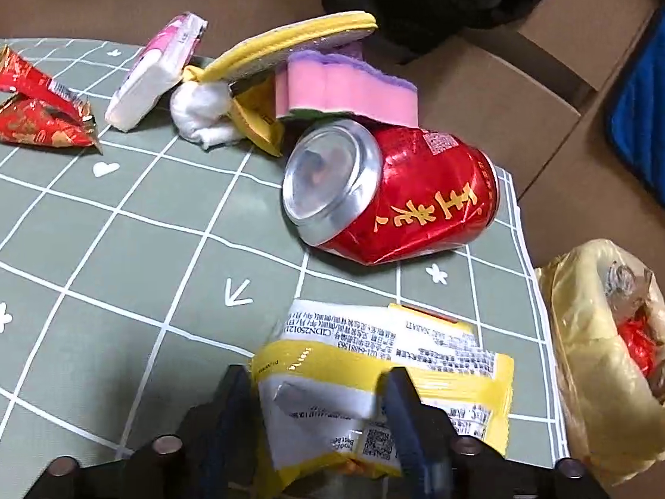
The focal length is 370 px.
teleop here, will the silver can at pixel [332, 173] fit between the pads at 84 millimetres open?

Yes.

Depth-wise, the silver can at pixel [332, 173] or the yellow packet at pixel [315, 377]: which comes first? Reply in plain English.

In the depth comparison of the silver can at pixel [332, 173] and the yellow packet at pixel [315, 377], the closer one is the yellow packet.

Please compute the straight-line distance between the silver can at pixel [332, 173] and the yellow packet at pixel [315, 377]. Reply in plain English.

The yellow packet at pixel [315, 377] lies at a distance from the silver can at pixel [332, 173] of about 9.0 centimetres.

